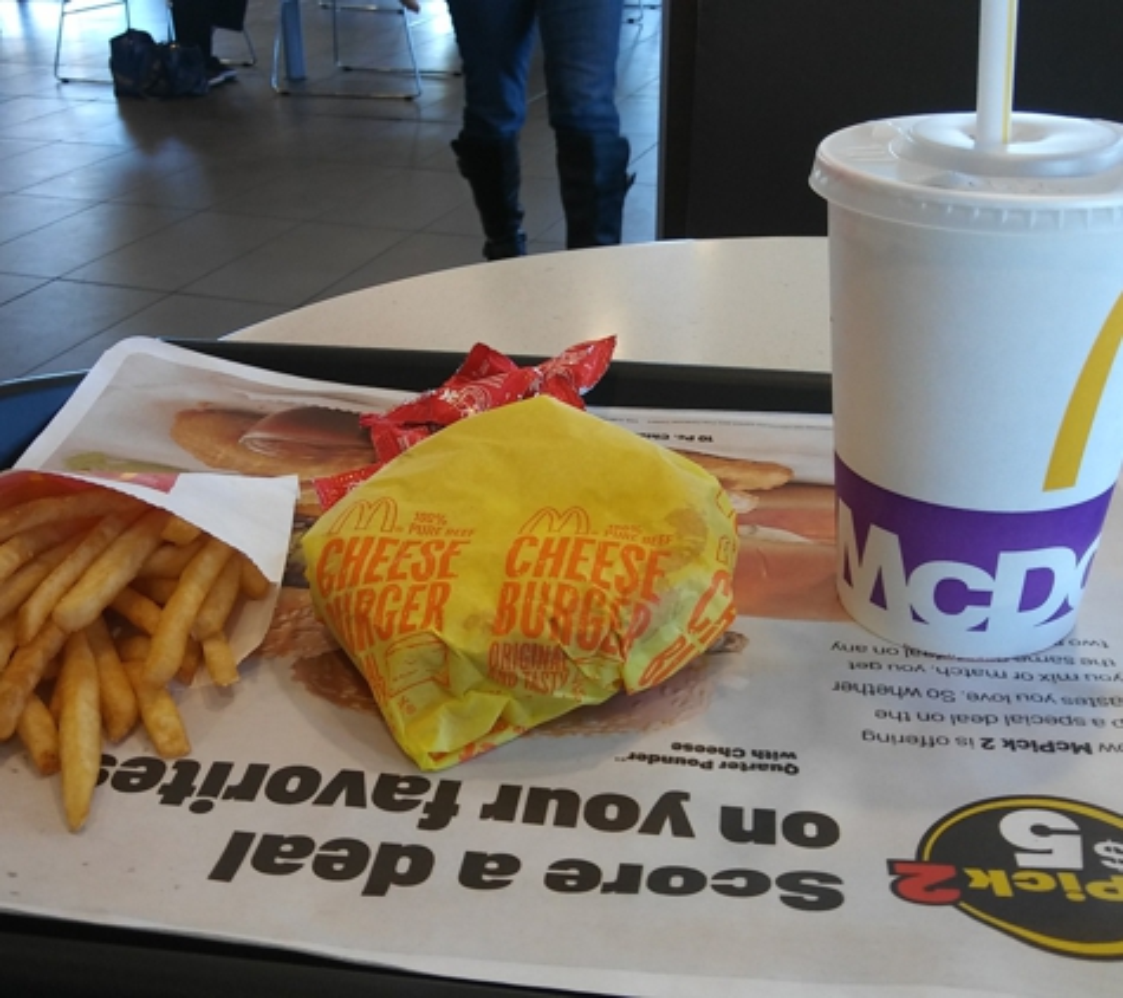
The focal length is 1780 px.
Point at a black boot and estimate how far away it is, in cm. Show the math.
Pixel: (495, 192)
Edges: (481, 140), (511, 256)
Span in pixels = sqrt((511 - 481)**2 + (256 - 140)**2) = 120 px
Physical span ~ 29.4 cm
Distance = focal length * physical span / span in pixels = 1780 * 29.4 / 120 = 436.1 cm
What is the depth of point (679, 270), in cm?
227.5
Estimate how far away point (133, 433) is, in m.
1.854
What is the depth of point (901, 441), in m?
1.486
